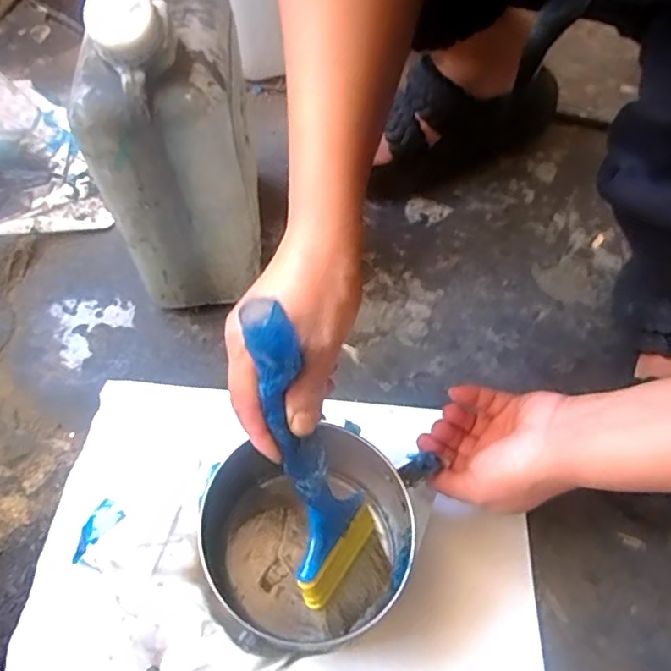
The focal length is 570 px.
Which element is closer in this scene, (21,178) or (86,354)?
(86,354)

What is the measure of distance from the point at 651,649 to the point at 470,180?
0.46 meters

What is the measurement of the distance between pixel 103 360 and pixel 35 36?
567mm

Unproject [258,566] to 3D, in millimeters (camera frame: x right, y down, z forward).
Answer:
(-59, 175, 431)

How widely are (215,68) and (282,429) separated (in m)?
0.25

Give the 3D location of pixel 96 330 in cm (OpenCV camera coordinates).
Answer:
(-23.8, -0.5, 54.8)

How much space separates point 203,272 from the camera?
0.49 meters

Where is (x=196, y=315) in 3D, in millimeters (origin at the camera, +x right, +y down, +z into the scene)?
(-139, -20, 560)

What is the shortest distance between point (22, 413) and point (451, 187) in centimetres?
49.8

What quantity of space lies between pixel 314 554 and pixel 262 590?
0.331ft

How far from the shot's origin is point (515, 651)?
405 millimetres

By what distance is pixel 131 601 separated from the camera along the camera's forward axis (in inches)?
15.93

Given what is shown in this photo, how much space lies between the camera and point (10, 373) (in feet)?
1.69

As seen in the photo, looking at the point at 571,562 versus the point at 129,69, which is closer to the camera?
the point at 129,69

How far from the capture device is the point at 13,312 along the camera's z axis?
1.819 feet

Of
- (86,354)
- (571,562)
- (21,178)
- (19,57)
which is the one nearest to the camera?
(571,562)

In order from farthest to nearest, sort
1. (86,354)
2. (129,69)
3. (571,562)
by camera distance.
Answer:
(86,354) → (571,562) → (129,69)

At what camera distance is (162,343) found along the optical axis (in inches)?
21.55

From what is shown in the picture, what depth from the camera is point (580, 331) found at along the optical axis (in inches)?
21.87

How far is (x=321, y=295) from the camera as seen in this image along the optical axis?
303 mm

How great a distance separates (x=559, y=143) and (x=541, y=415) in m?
0.45

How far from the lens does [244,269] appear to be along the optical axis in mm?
519

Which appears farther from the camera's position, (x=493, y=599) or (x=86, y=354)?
(x=86, y=354)
